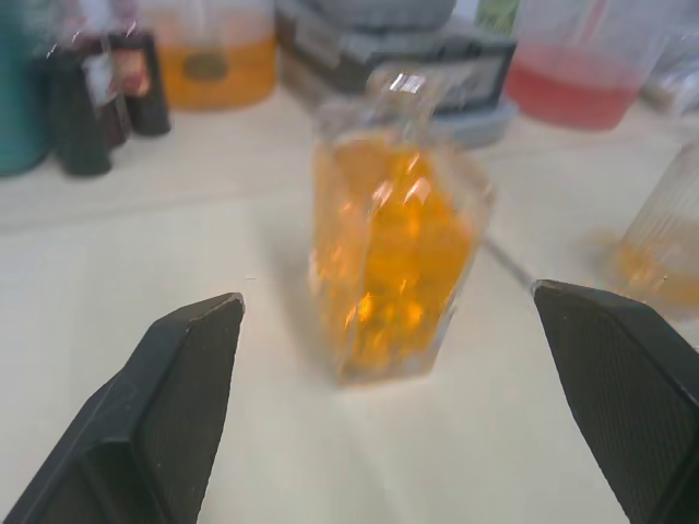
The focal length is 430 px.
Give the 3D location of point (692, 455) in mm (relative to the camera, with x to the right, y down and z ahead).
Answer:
(46, 26, 57)

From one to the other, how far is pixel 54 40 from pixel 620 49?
52.2cm

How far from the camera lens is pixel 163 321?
0.249ft

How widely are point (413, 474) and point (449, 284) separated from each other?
8.3cm

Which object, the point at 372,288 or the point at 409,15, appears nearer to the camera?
the point at 372,288

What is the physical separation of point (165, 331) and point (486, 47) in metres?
0.431

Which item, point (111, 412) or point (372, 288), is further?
point (372, 288)

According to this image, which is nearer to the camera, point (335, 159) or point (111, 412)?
point (111, 412)

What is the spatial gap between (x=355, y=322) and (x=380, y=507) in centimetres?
7.5

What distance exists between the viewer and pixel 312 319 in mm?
244

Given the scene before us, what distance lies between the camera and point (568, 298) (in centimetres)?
8.5

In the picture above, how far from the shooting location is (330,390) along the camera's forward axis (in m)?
0.210

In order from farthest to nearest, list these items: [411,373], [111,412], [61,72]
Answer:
[61,72]
[411,373]
[111,412]

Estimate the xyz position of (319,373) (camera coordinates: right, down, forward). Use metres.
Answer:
(-0.015, 0.056, 0.217)

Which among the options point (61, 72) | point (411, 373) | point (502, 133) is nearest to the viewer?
point (411, 373)

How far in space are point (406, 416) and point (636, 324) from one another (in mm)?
148

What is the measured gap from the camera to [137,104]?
372 millimetres

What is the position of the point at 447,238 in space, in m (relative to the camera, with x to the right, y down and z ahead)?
(0.039, -0.009, 0.172)

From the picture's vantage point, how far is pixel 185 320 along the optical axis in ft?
0.247

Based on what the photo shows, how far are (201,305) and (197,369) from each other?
0.72 inches

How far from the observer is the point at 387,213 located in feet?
0.541

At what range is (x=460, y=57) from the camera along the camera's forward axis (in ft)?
1.303

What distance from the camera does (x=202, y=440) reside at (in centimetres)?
7.4
